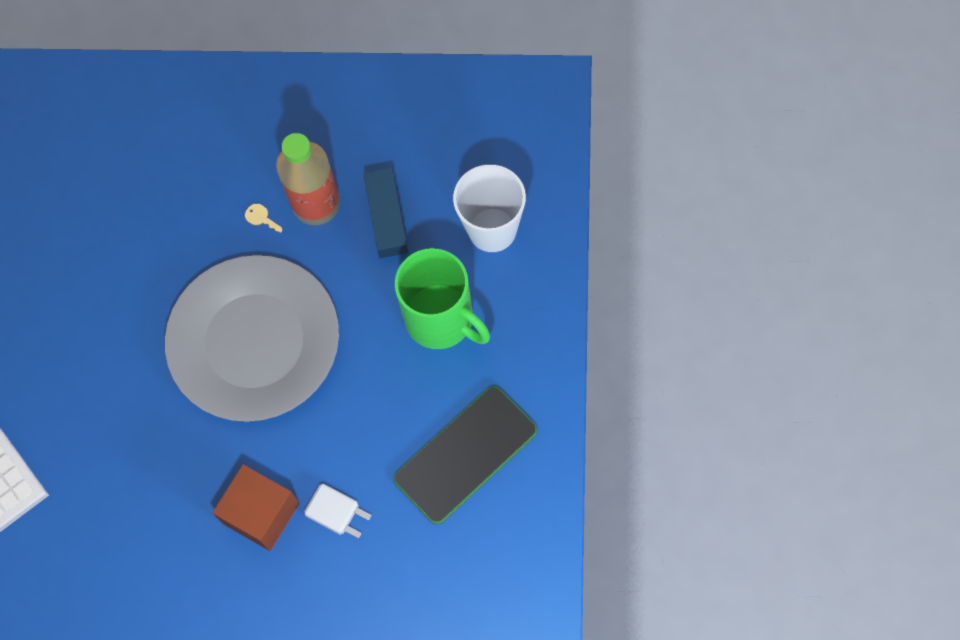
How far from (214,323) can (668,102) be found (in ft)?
3.736

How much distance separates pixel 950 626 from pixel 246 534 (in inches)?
47.24

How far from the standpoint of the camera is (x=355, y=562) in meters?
1.652

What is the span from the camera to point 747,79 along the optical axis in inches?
103.50

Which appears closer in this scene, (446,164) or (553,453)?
(553,453)

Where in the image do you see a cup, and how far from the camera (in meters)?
[490,206], 1.772 meters

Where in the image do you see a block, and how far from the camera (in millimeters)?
(385,213), 1756 millimeters

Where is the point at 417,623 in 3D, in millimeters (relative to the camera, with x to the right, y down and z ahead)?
(-66, 322, 1627)

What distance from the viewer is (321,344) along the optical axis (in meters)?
1.722

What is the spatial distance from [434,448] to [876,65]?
132.5cm

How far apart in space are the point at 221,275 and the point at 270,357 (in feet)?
0.370

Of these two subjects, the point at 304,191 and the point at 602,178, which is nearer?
the point at 304,191

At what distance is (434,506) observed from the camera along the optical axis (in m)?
1.660

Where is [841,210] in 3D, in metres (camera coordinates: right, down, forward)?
(0.598, -0.181, 2.542)

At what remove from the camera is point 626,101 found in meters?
2.625

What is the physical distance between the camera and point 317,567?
165.2 centimetres

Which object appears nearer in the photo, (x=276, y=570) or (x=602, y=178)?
(x=276, y=570)

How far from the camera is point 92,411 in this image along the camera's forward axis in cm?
172.1

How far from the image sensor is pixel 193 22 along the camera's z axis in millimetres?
2714
